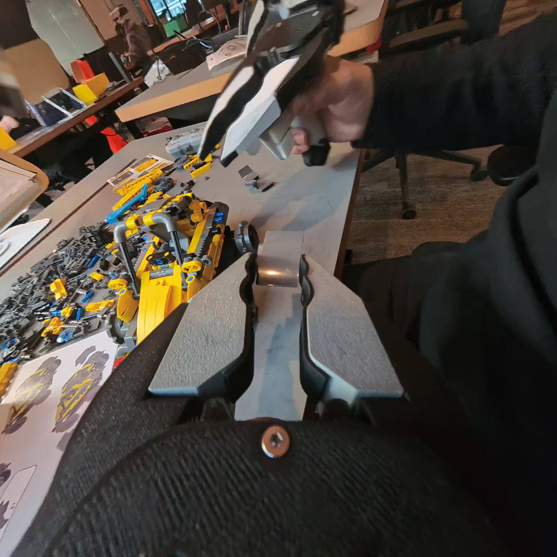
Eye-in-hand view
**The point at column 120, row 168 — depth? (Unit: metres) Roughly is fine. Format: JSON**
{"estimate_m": 0.62}

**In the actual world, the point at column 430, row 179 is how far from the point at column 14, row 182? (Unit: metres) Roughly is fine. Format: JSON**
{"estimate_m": 1.55}

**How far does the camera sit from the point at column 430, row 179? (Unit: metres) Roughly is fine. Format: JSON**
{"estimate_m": 1.22}

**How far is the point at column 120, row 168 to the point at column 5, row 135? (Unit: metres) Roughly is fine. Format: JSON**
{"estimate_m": 1.56}

